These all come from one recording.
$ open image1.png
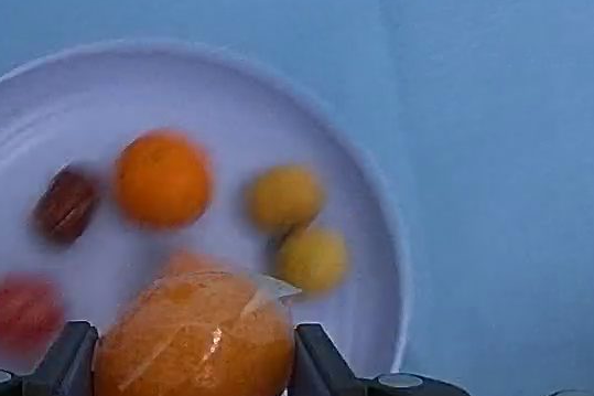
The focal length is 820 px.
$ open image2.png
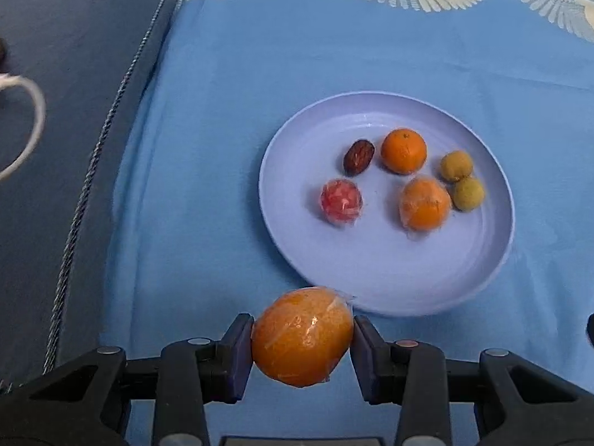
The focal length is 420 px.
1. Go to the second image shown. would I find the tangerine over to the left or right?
right
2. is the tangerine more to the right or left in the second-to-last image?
left
